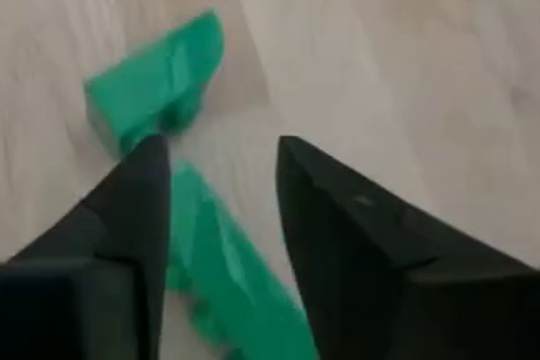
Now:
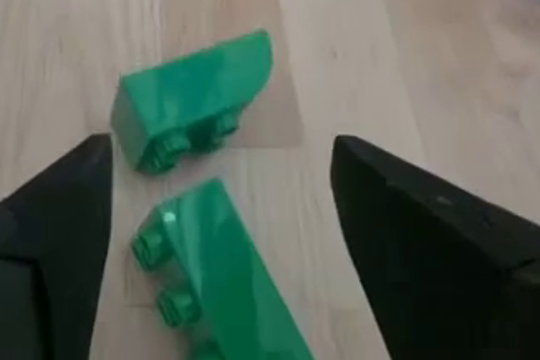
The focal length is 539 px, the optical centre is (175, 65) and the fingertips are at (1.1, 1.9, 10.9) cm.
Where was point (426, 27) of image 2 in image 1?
out of view
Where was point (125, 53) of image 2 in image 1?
[89, 48]
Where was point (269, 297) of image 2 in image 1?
[249, 259]
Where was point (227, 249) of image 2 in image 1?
[207, 225]
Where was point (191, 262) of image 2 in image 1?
[179, 239]
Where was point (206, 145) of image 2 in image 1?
[174, 127]
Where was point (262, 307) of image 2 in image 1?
[243, 268]
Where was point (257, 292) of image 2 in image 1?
[237, 257]
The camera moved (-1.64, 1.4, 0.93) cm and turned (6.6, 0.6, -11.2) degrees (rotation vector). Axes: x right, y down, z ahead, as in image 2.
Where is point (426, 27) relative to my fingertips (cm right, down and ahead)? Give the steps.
Match in image 1: out of view, so can't triangulate
Depth by eye ≈ 22.1 cm
Right of the camera = (x − centre x) × depth / focal length = (426 − 175) × 22.1 / 539 = 10.3 cm
Down from the camera = (y − centre y) × depth / focal length = (27 − 65) × 22.1 / 539 = -1.6 cm
From the fingertips = (right, down, depth) − fingertips = (10.3, -1.6, 22.1) − (1.1, 1.9, 10.9) = (9.2, -3.5, 11.2) cm
Would the fingertips close on that exact spot? no
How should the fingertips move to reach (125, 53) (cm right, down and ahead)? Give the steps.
Match in image 1: (89, 48)
Lens distortion: small
With the camera's turn undone = (89, 48) rotated by (-6.6, -0.6, 11.2) degrees = (82, 93)
Disparity in x = 82 − 125 = -43 px
Pixels from centre = 82 − 175 = -93 px
Depth = (focal length × move right − pixels from centre × move ahead) / disparity = (539 × (-1.64) − (-93) × 0.93) / (-43) = (-883.96 − (-86.49)) / (-43) = -797.47 / (-43) = 18.5 cm
Right of the camera = (x − centre x) × depth / focal length = (125 − 175) × 18.5 / 539 = -1.7 cm
Down from the camera = (y − centre y) × depth / focal length = (53 − 65) × 18.5 / 539 = -0.4 cm
From the fingertips = (right, down, depth) − fingertips = (-1.7, -0.4, 18.5) − (1.1, 1.9, 10.9) = (-2.8, -2.3, 7.6) cm
Would the fingertips close on that exact spot? no
